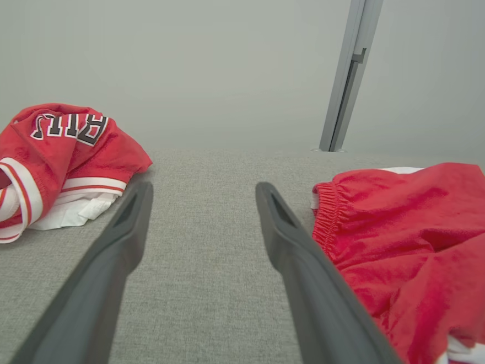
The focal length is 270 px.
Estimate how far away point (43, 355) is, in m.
0.050
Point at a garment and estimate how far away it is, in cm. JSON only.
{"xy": [49, 175], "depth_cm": 24.8}
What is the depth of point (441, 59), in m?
0.604
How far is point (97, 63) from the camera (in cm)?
66.3
